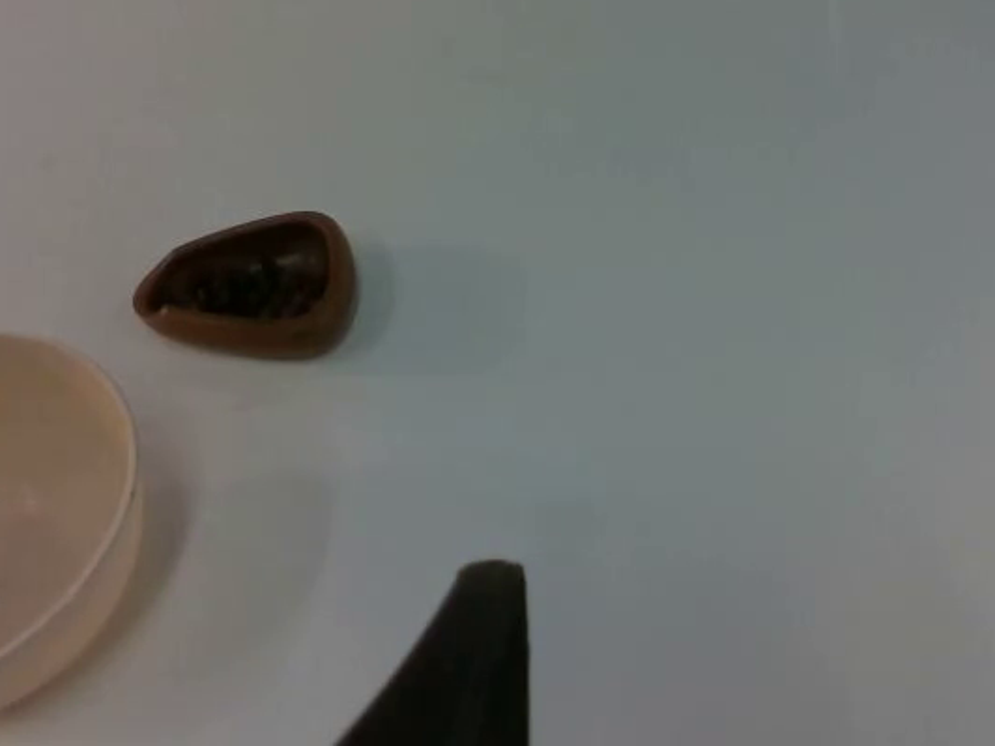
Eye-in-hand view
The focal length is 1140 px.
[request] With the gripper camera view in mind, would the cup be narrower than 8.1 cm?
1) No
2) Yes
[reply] 2
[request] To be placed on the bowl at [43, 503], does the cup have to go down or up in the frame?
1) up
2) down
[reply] 2
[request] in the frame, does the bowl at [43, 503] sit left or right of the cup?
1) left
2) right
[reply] 1
